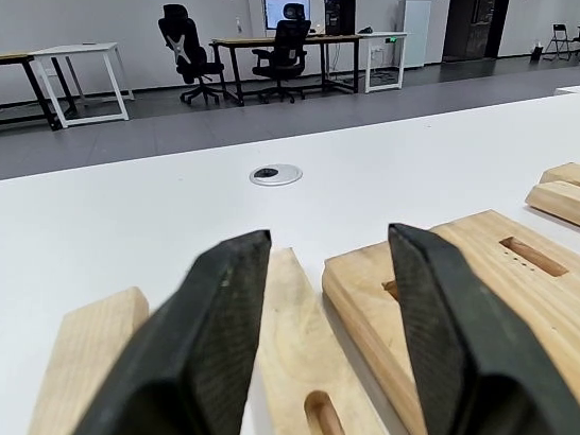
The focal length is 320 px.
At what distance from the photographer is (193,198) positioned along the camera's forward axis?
33.6 centimetres

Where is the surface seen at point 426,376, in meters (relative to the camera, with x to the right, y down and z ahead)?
(0.030, 0.035, 0.067)

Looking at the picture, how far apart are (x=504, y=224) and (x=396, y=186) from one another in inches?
5.49

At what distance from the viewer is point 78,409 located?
132 millimetres

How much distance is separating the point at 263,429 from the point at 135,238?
0.198 meters

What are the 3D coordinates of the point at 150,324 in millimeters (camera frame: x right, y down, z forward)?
(-25, 20, 61)

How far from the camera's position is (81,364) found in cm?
15.1

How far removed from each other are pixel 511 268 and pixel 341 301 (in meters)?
0.098

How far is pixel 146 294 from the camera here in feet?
0.711

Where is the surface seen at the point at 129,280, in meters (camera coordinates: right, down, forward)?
(-0.111, 0.044, 0.230)

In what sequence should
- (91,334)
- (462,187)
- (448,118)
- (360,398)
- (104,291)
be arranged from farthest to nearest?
(448,118)
(462,187)
(104,291)
(91,334)
(360,398)

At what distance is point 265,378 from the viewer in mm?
139

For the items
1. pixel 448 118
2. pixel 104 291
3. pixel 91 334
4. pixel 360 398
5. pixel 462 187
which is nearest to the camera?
pixel 360 398

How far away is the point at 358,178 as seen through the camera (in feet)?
1.194

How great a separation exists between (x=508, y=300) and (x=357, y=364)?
8.2 centimetres

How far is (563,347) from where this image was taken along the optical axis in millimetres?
129

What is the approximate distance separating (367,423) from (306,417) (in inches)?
0.91

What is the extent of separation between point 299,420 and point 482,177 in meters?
0.336

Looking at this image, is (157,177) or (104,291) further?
(157,177)

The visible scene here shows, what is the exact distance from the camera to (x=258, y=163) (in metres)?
0.414

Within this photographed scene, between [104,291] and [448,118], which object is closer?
[104,291]

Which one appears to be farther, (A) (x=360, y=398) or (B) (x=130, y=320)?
(B) (x=130, y=320)

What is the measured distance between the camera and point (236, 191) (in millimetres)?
347
